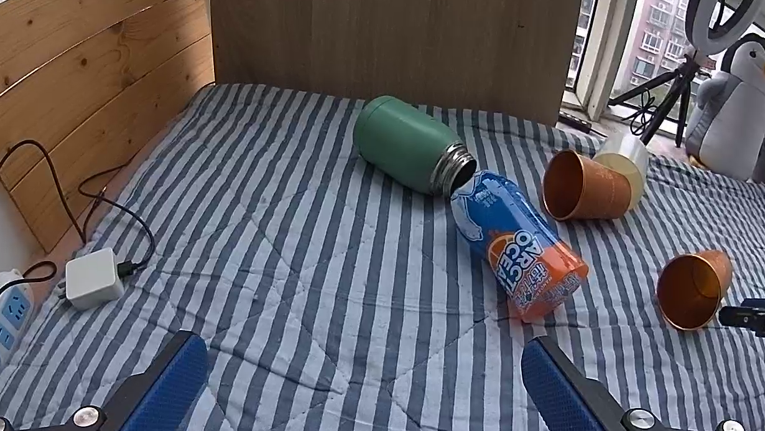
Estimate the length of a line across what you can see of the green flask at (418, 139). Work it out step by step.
Physical size ≈ 7.2 cm
Edge pixels: (395, 178), (431, 118)
Size in the image = √((431 - 395)² + (178 - 118)²) = 70 px
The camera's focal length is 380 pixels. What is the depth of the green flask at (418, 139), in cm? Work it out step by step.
Distance from the camera = focal length · physical size / size in the image = 380 · 7.2 / 70 = 39.1 cm
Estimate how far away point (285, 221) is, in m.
0.351
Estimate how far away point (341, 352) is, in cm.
26.1
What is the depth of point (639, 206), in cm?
39.1
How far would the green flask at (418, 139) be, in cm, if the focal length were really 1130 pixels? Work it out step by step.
Distance from the camera = focal length · physical size / size in the image = 1130 · 7.2 / 70 = 116.2 cm
